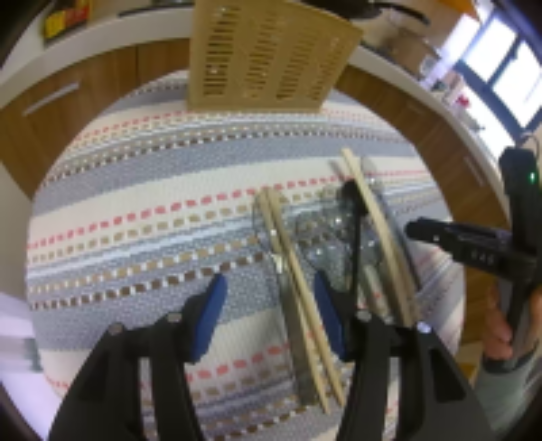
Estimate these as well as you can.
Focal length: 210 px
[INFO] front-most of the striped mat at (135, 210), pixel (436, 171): The striped mat at (135, 210).
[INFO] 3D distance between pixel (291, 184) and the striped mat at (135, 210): 5.5 in.
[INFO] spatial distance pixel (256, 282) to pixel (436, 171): 39.0 in.
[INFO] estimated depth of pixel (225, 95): 7.7 in.
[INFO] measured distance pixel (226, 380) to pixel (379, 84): 25.3 in.
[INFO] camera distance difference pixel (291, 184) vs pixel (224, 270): 1.9 in.
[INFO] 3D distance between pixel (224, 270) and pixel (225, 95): 7.2 in.
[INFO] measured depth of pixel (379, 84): 15.9 in.
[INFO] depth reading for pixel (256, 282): 5.7 in.
